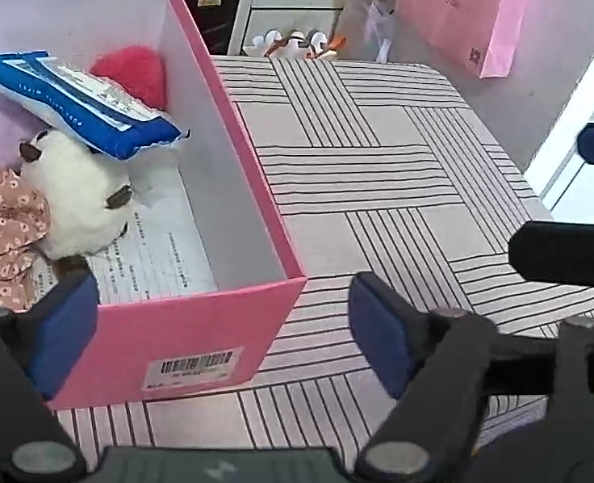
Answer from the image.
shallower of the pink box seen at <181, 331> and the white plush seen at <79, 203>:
pink box
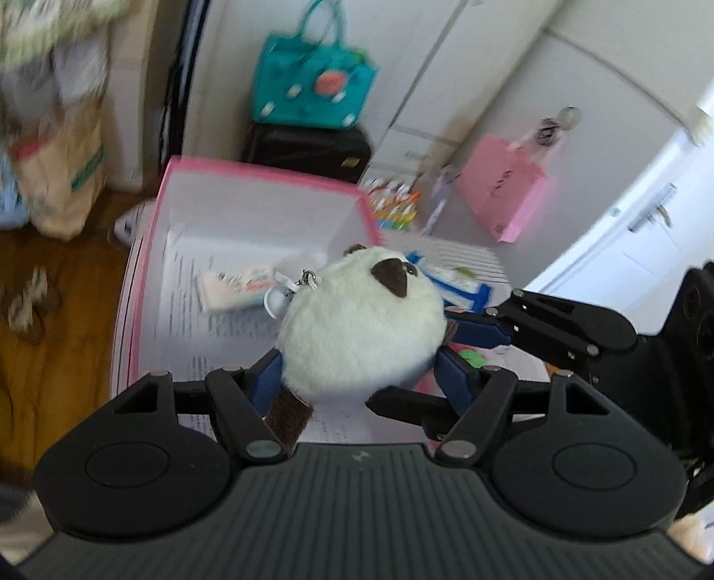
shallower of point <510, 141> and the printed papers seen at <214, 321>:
printed papers seen at <214, 321>
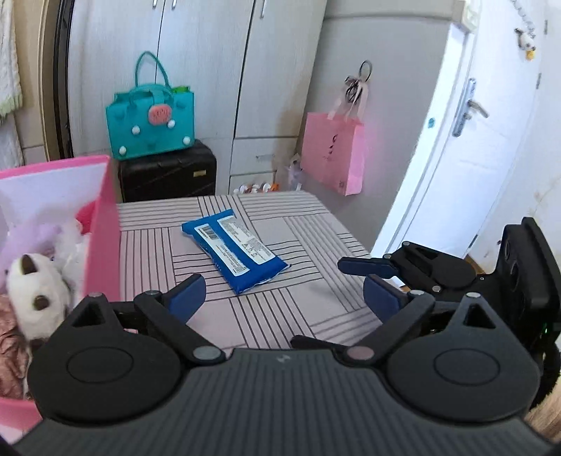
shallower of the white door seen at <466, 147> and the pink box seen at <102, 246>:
pink box
